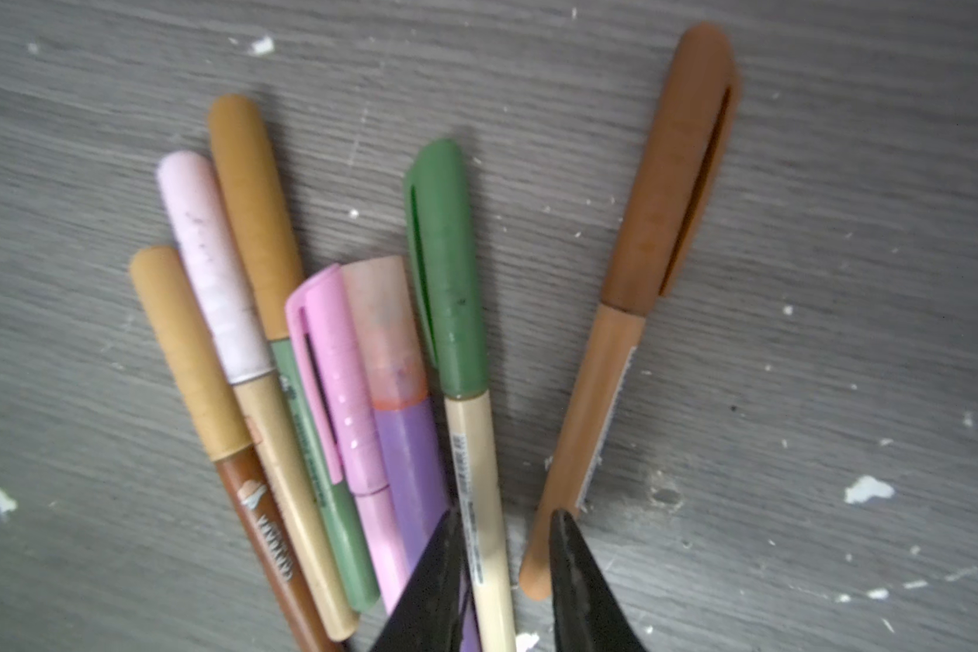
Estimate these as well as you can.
### Current distance from fingertips to the pink pen @ column 317, row 309? Measure in inches. Digits only.
2.8

### What translation, sideways and vertical only, points the jaws at the purple pen @ column 383, row 319? Measure in inches. Digits only. Positive means right and down.
[-1.3, -1.6]

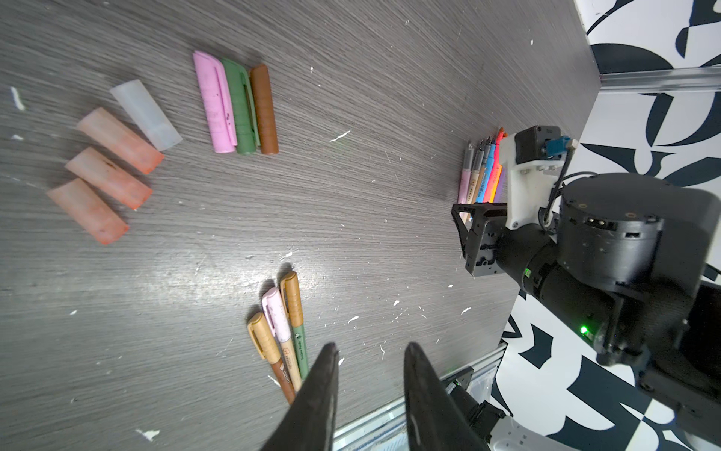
### Current distance from fingertips to the brown cap @ column 259, row 329? Measure in inches. Digits only.
7.0

### What translation, sideways and vertical only, points the jaws at the pink cap @ column 73, row 196? Measure in inches. Digits only. Use signs: + is right and down.
[-6.4, -1.3]

